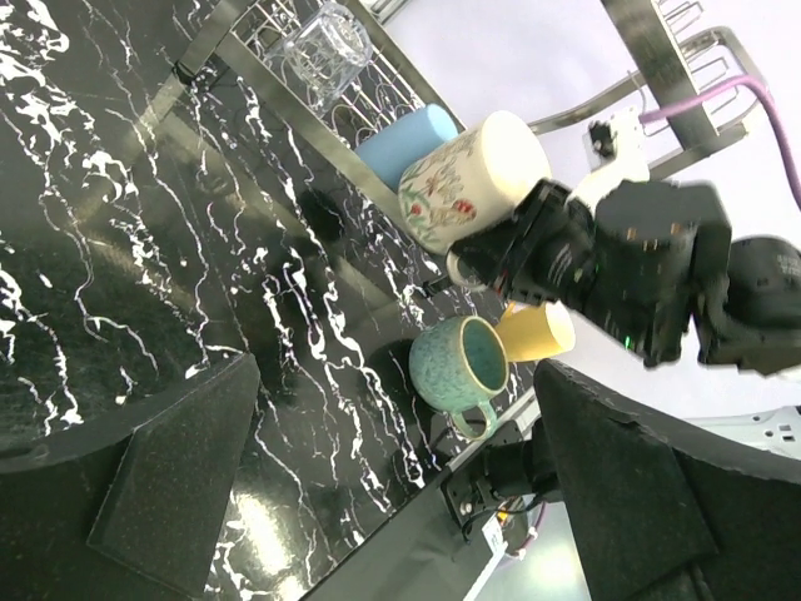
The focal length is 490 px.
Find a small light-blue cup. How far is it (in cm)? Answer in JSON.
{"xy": [407, 140], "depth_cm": 51.5}
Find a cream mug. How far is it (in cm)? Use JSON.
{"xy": [476, 182], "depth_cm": 42.0}
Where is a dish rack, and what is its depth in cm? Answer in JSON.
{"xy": [289, 105], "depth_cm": 48.5}
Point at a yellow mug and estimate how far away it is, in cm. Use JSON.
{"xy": [538, 331], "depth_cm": 68.3}
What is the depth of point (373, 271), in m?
0.598
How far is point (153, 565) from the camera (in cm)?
8.8
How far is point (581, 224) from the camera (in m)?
0.379
